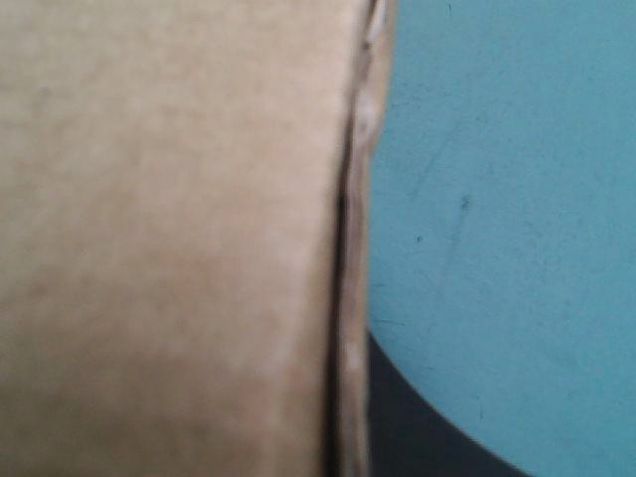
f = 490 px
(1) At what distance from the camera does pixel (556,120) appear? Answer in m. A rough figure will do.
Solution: Approximately 0.31 meters
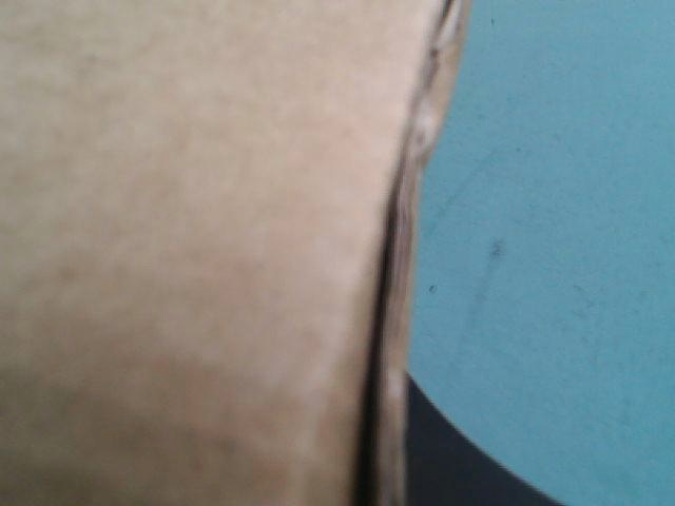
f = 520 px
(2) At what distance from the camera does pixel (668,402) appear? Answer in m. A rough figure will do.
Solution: Approximately 0.22 meters
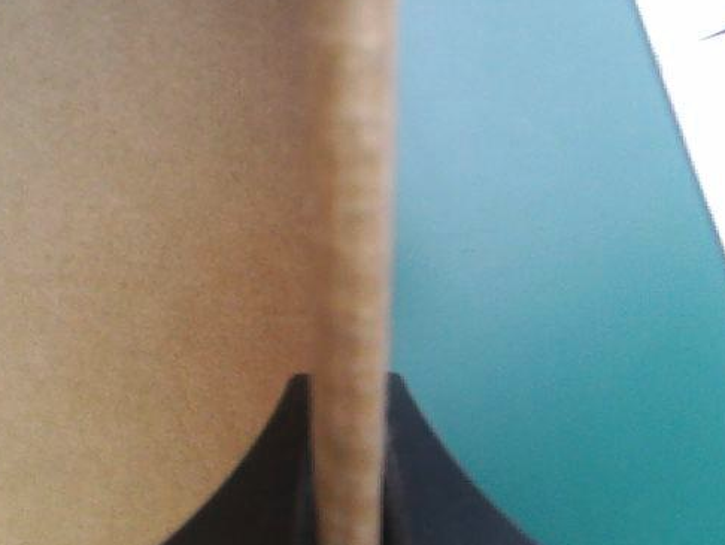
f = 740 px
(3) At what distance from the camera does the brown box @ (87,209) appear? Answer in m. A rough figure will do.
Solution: Approximately 0.15 meters
